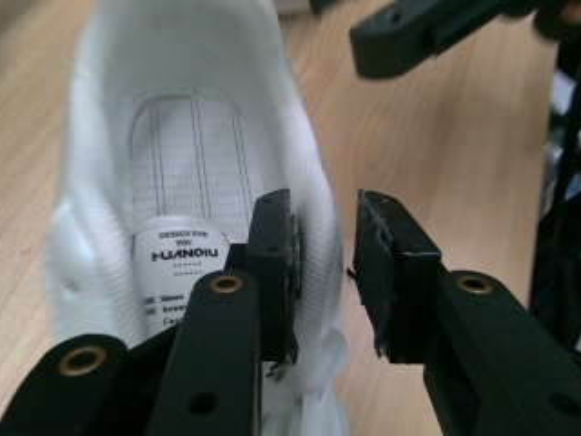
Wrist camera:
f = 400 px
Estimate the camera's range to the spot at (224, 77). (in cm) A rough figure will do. Depth: 17 centimeters.
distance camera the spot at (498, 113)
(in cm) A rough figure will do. Around 30 centimeters.
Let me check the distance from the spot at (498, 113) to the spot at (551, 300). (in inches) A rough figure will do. They're about 6 inches apart.
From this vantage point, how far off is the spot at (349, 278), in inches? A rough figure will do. Approximately 8 inches.
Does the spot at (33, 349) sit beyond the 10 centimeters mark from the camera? yes
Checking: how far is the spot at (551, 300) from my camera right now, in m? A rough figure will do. Around 0.27 meters.
